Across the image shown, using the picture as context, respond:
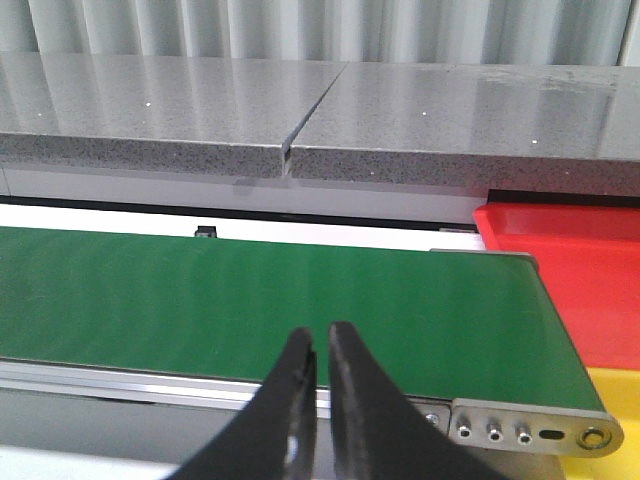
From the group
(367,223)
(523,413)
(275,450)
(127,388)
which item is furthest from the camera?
(367,223)

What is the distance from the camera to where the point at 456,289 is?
335 millimetres

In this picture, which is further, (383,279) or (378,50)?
(378,50)

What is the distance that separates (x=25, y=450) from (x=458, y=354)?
27.1 centimetres

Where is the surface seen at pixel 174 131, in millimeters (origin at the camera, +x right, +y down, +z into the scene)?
(-167, -114, 578)

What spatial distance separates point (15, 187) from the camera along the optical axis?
63.1 centimetres

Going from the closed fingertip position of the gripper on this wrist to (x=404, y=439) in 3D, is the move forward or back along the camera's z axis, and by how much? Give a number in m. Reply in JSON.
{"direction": "back", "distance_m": 0.048}

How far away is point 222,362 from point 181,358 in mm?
23

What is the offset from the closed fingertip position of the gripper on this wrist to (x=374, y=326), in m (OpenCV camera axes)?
(0.032, 0.028, 0.184)

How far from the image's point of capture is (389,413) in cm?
7.5

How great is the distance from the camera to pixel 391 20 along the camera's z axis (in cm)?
100.9

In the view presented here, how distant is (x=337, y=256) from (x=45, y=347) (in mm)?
199

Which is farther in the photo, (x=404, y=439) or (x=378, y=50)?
(x=378, y=50)

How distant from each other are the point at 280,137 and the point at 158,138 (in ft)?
0.448

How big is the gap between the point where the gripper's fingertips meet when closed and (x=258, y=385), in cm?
15.6

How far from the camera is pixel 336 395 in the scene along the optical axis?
0.302 ft

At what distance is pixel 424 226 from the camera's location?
56.9 cm

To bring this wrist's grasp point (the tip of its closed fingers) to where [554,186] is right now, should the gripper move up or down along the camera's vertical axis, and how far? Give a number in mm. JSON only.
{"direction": "up", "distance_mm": 75}

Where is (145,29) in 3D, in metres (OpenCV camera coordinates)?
(-0.377, -0.437, 1.090)

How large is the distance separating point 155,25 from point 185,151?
2.233 feet

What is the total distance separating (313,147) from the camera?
0.530 meters

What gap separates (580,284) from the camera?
460 mm

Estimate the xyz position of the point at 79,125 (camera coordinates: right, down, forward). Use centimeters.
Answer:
(-28.7, -12.4, 60.0)

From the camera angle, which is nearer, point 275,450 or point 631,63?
point 275,450

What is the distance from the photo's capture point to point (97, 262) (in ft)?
1.193

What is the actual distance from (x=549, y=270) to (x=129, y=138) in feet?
1.524

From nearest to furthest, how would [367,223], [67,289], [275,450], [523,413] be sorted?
[275,450] → [523,413] → [67,289] → [367,223]
